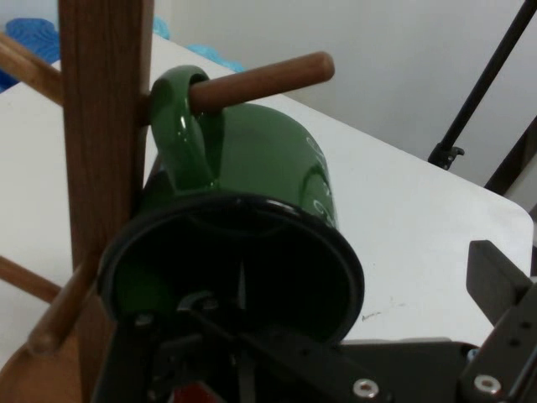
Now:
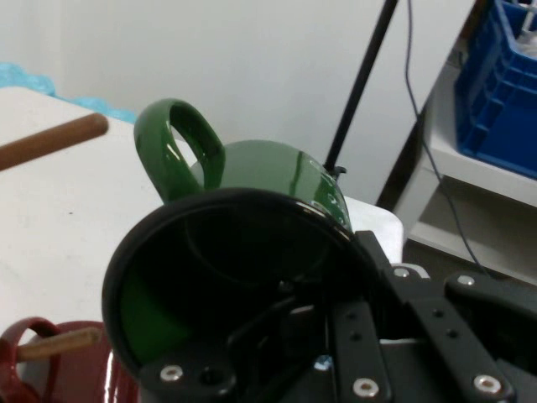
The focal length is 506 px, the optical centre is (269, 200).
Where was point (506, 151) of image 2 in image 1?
out of view
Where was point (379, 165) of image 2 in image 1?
[494, 151]
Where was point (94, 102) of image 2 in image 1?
[207, 51]
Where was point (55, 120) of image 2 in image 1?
[172, 65]
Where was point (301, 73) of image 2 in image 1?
[423, 40]
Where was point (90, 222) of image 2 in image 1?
hidden
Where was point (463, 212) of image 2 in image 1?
out of view
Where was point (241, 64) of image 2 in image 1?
[358, 24]
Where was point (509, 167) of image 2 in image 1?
out of view
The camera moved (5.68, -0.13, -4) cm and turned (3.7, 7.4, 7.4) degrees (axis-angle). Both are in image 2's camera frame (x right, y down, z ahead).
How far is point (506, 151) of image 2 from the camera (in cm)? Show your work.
Match in image 1: out of view, so can't triangulate
Depth ≈ 100.0 cm
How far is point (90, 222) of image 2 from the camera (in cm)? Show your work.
Match in image 1: hidden, so can't triangulate
Depth ≈ 55.2 cm
